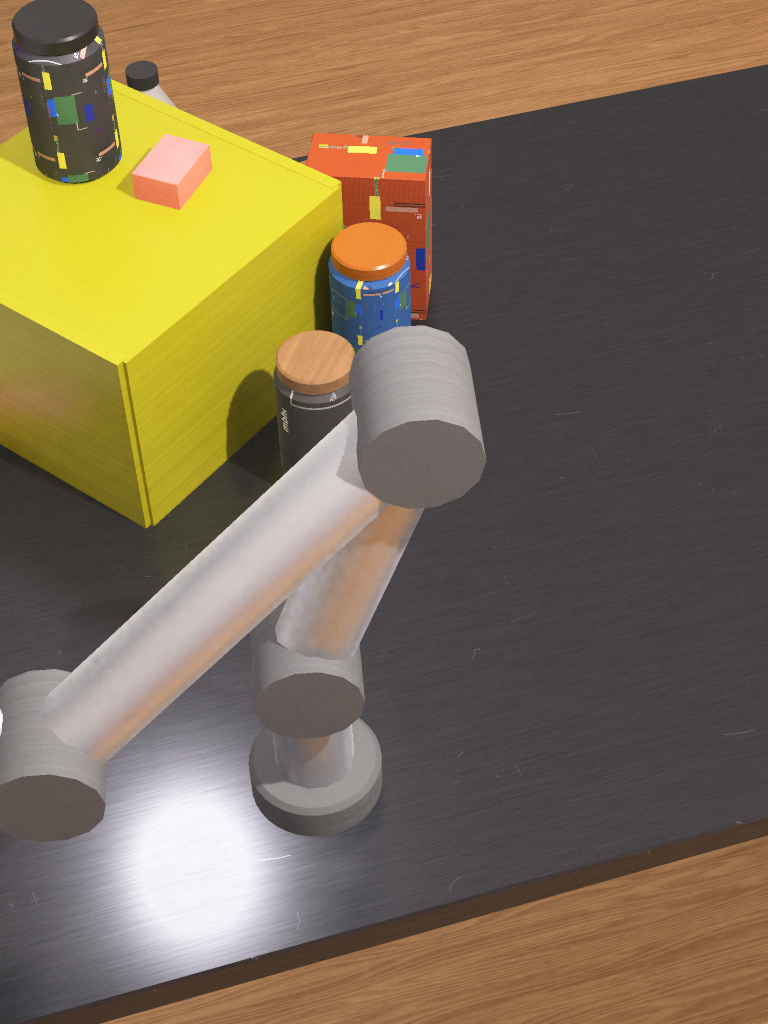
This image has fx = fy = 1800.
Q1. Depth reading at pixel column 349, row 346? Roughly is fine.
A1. 145 centimeters

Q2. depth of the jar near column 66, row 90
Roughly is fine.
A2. 145 centimeters

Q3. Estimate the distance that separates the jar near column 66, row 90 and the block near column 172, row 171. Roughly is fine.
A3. 11 centimeters

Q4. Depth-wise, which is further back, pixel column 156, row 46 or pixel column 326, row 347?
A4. pixel column 156, row 46

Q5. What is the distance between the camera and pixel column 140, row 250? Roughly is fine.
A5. 146 centimeters

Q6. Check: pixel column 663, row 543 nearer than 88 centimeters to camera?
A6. no

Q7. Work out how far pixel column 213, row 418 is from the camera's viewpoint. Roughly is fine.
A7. 151 centimeters

